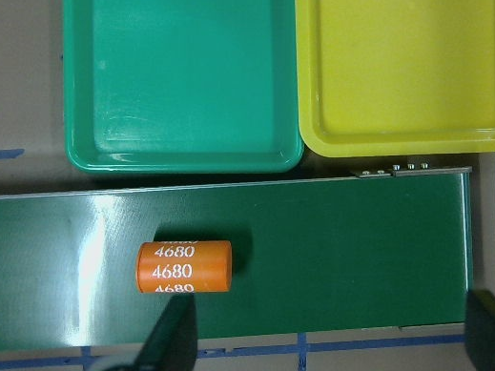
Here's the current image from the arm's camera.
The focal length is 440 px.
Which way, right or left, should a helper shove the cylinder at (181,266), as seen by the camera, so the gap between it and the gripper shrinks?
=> right
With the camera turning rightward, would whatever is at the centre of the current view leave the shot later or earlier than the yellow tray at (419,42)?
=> earlier
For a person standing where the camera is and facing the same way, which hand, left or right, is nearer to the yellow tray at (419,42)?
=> right
